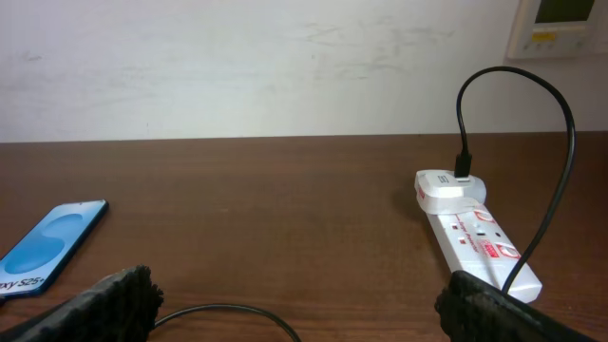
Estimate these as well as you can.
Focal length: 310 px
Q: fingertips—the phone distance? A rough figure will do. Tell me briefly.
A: 392 millimeters in a straight line.
